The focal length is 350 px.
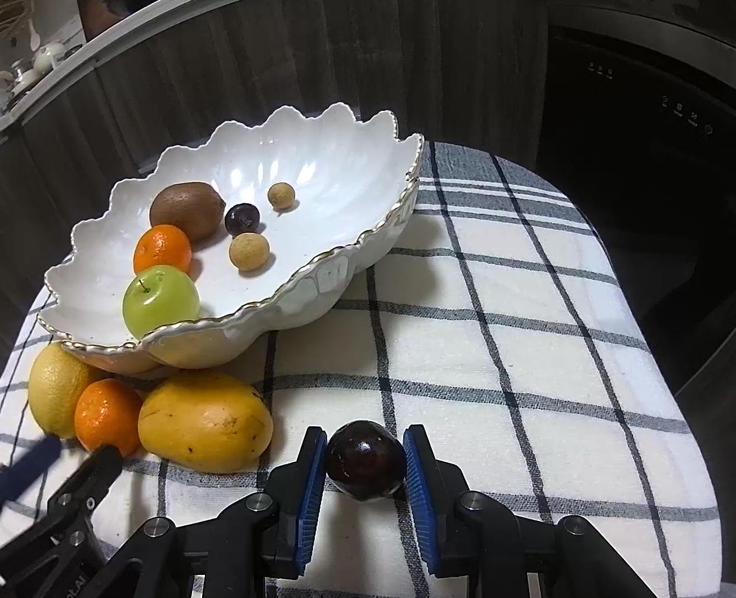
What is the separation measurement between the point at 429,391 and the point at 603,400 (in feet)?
0.308

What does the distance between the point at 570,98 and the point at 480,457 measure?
2.199 feet

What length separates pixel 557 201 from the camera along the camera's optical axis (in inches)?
10.60

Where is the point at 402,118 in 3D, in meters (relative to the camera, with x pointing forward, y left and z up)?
(0.696, -0.077, 0.404)

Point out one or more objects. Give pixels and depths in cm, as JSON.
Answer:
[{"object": "dark plum", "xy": [365, 460], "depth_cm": 9.8}, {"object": "checked cloth", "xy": [500, 352], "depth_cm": 17.1}, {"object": "scalloped white bowl", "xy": [337, 183], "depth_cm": 27.7}]

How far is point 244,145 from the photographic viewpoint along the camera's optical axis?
12.06 inches

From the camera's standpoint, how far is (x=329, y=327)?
0.196 meters

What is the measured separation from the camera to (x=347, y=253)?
134 mm

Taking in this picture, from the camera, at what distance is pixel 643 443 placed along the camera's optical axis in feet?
0.398

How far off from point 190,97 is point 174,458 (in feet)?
2.616

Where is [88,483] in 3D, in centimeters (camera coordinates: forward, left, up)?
(9.9, 12.5, -7.6)

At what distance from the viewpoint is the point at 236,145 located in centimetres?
30.6

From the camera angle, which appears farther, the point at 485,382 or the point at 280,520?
the point at 485,382

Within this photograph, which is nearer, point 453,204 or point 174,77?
point 453,204

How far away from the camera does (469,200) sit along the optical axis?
27.5cm

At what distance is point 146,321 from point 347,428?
0.130 metres

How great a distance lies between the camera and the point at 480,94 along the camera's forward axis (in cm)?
63.8

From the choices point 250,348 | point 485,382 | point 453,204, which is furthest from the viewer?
point 453,204
